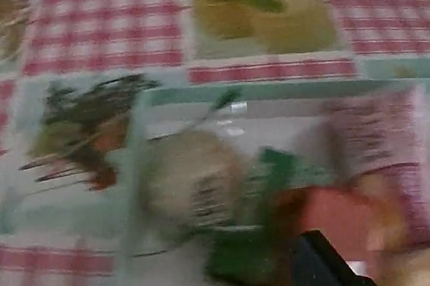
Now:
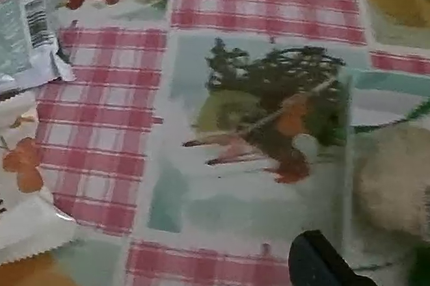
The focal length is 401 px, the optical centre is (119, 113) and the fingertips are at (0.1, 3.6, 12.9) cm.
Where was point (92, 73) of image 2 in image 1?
out of view
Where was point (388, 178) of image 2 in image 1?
[166, 177]
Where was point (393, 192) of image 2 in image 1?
[169, 189]
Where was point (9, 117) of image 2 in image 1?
out of view
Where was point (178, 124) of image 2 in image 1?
[18, 153]
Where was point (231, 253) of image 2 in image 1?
[55, 248]
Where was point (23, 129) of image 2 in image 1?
out of view
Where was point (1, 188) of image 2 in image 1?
out of view
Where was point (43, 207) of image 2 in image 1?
out of view
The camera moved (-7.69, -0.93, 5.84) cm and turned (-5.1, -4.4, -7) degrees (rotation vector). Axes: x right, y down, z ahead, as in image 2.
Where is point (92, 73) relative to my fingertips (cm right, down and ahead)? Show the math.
Same point in image 1: out of view, so can't triangulate
Depth by eye: about 22.9 cm
Right of the camera = (x - centre x) * depth / focal length = (92 - 119) * 22.9 / 401 = -1.5 cm
Down from the camera = (y - centre y) * depth / focal length = (73 - 113) * 22.9 / 401 = -2.3 cm
Offset = (right, down, depth) - fingertips = (-1.5, -2.3, 22.9) - (0.1, 3.6, 12.9) = (-1.6, -5.9, 10.0) cm
Between the fingers? no
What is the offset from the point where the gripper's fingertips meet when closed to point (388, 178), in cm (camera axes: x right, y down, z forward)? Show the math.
Same point in image 1: (166, 177)
Lens distortion: too large to triangulate
Depth by eye: about 13.9 cm
Right of the camera: about 11.3 cm
Down from the camera: about 2.7 cm
Offset = (right, down, depth) - fingertips = (11.3, 2.7, 13.9) - (0.1, 3.6, 12.9) = (11.2, -0.9, 1.0) cm
Between the fingers? no
